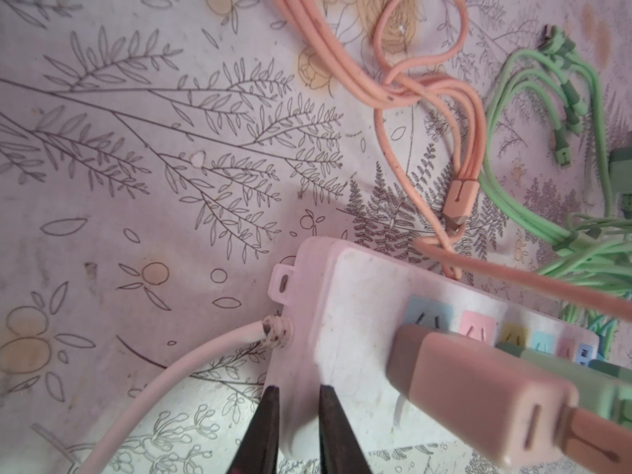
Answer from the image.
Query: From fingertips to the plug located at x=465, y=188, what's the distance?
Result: 5.8 inches
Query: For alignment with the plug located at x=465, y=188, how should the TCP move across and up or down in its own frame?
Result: 4.0 inches right, 1.8 inches up
